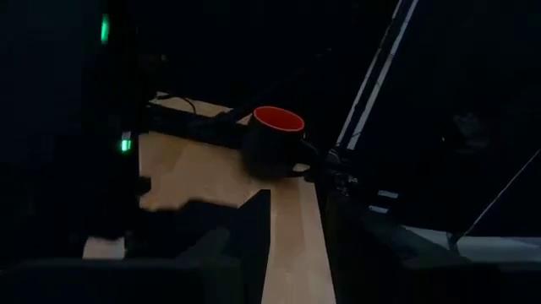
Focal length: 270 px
<question>Tell me the gap between the fingertips and the mug located at (275, 148). I need it in cm. Just the number.</question>
<answer>34</answer>
